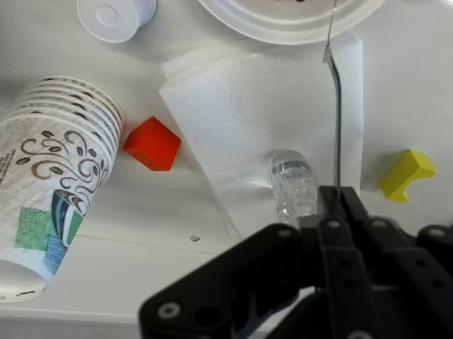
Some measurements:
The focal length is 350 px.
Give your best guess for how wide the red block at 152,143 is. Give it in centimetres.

roughly 4.9 centimetres

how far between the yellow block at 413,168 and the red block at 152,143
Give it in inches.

roughly 11.2 inches

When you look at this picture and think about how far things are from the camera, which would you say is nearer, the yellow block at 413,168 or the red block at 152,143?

the red block

